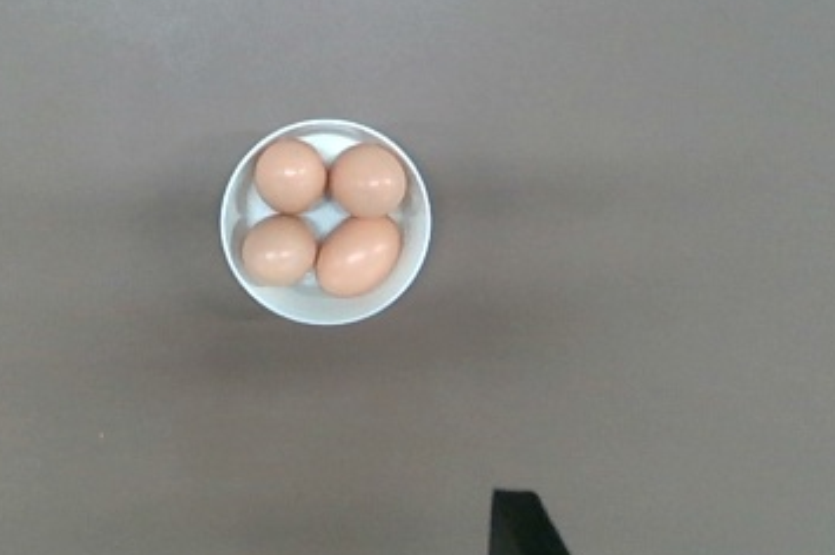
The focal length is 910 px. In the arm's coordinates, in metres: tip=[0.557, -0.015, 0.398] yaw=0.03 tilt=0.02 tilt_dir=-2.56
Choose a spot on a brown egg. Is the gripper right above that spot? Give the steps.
Brown egg: at (356, 257)
Going straight down, the gripper lands at: (276, 204)
Offset right in the picture ~ 0.045 m
Offset up in the picture ~ -0.030 m
Picture right, in the arm's axes = (cos(yaw), sin(yaw)) = (cos(0.03), sin(0.03)) = (1.000, 0.030)
Picture up, in the arm's axes = (-sin(yaw), cos(yaw)) = (-0.030, 1.000)
Move = offset right * picture right + offset up * picture up = 0.045 * (1.000, 0.030) + (-0.030) * (-0.030, 1.000) = (0.046, -0.029) m
New position = tip + move = (0.557, -0.015) + (0.046, -0.029) = (0.603, -0.044) m
Distance to move = sqrt(0.046**2 + (-0.029)**2) = 0.054 m
Lined up (within 0.02 m)? 0.054 >= 0.02, so no
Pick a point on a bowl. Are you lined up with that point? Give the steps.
Bowl: at (302, 302)
Going straight down, the gripper lands at: (276, 204)
Offset right in the picture ~ 0.014 m
Offset up in the picture ~ -0.060 m
Picture right, in the arm's axes = (cos(yaw), sin(yaw)) = (cos(0.03), sin(0.03)) = (1.000, 0.030)
Picture up, in the arm's axes = (-sin(yaw), cos(yaw)) = (-0.030, 1.000)
Move = offset right * picture right + offset up * picture up = 0.014 * (1.000, 0.030) + (-0.060) * (-0.030, 1.000) = (0.016, -0.060) m
New position = tip + move = (0.557, -0.015) + (0.016, -0.060) = (0.573, -0.075) m
Distance to move = sqrt(0.016**2 + (-0.060)**2) = 0.062 m
Lined up (within 0.02 m)? 0.062 >= 0.02, so no
